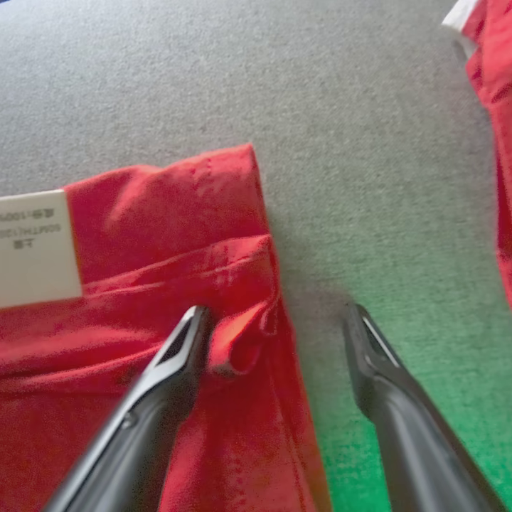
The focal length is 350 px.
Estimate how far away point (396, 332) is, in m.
0.096
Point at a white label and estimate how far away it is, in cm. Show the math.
Location: (20, 226)
Edges: (14, 196), (30, 302)
Size in pixels = √((30 − 14)² + (302 − 196)²) = 107 px
Real size ≈ 3.1 cm
Distance = focal length × real size ÷ size in pixels = 350 × 3.1 ÷ 107 = 10.1 cm
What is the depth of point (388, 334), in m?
0.096
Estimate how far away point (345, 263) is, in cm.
10.6
